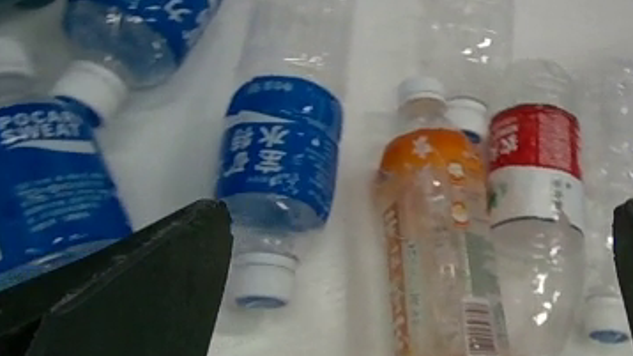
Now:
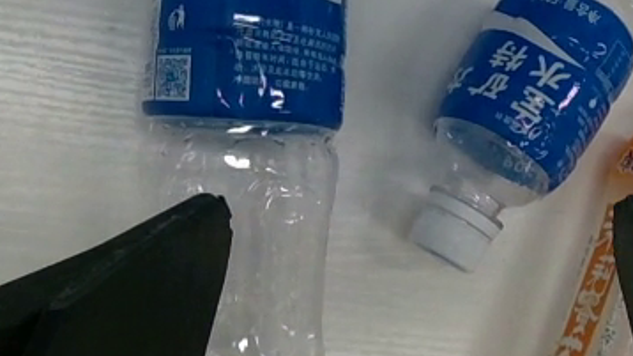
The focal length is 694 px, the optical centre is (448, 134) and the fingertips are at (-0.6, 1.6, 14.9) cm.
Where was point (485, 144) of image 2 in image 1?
[253, 204]
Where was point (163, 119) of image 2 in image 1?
out of view
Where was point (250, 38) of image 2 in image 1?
[32, 197]
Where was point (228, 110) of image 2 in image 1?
[36, 253]
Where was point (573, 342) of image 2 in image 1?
[399, 320]
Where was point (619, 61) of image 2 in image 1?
[322, 107]
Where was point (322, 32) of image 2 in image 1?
[87, 174]
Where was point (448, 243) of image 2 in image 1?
[258, 285]
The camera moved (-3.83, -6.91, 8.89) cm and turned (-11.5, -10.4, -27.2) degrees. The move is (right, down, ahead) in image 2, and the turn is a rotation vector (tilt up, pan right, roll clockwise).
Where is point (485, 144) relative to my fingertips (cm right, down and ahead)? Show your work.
Match in image 1: (253, 204)
Lens distortion: small
With the camera's turn undone = (253, 204) rotated by (11.5, 10.4, 27.2) degrees = (400, 3)
Parallax in y = 3 − 144 = -141 px
Pixels from centre = 3 − 134 = -131 px
Depth = (focal length × move down − pixels from centre × move ahead) ÷ parallax = (694 × (-6.91) − (-131) × 8.89) ÷ (-141) = (-4795.54 − (-1164.59)) ÷ (-141) = -3630.95 ÷ (-141) = 25.8 cm
Right of the camera = (x − centre x) × depth ÷ focal length = (485 − 448) × 25.8 ÷ 694 = 1.4 cm
Down from the camera = (y − centre y) × depth ÷ focal length = (144 − 134) × 25.8 ÷ 694 = 0.4 cm
From the fingertips = (right, down, depth) − fingertips = (1.4, 0.4, 25.8) − (-0.6, 1.6, 14.9) = (2.0, -1.2, 10.9) cm
Between the fingers? no
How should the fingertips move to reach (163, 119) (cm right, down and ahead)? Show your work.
Match in image 1: out of view, so can't triangulate
Depth by eye ≈ 20.8 cm
Right of the camera = (x − centre x) × depth ÷ focal length = (163 − 448) × 20.8 ÷ 694 = -8.5 cm
Down from the camera = (y − centre y) × depth ÷ focal length = (119 − 134) × 20.8 ÷ 694 = -0.4 cm
From the fingertips = (right, down, depth) − fingertips = (-8.5, -0.4, 20.8) − (-0.6, 1.6, 14.9) = (-7.9, -2.0, 5.9) cm
Between the fingers? no
